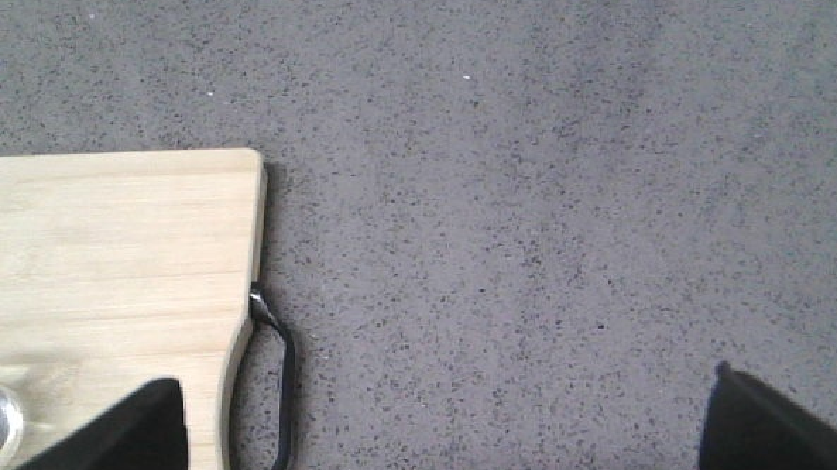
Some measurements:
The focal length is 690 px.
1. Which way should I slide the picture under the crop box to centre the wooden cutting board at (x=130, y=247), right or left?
Right
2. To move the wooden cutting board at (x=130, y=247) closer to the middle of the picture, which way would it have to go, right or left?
Right
